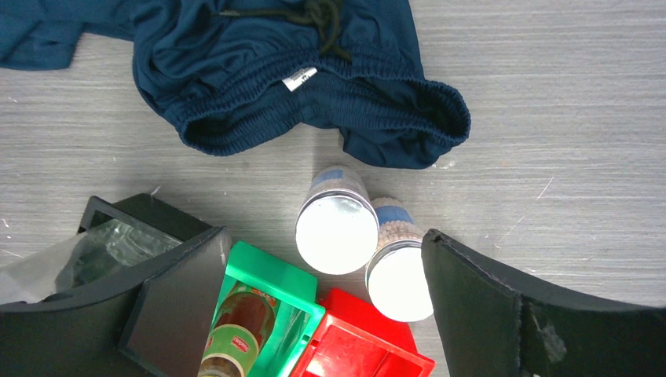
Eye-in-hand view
Estimate the camera's range to pixel (x=310, y=356).
Options: 33 cm | 15 cm
33 cm

Compute the depth of pixel (x=346, y=315) in camera coordinates.
Options: 13 cm | 53 cm | 34 cm | 21 cm
34 cm

Find which of pixel (x=559, y=78) and pixel (x=75, y=336) lies farther from the camera.
Options: pixel (x=559, y=78) | pixel (x=75, y=336)
pixel (x=559, y=78)

Say how much deeper pixel (x=416, y=96) sits than pixel (x=517, y=300).
Options: 15 cm | 25 cm
25 cm

How far back from the lens is pixel (x=109, y=265)?
Options: 19 cm | 9 cm | 27 cm | 13 cm
27 cm

Kindly provide the distance between pixel (x=310, y=356) and pixel (x=346, y=315).
Options: 1 cm | 2 cm | 3 cm | 5 cm
5 cm

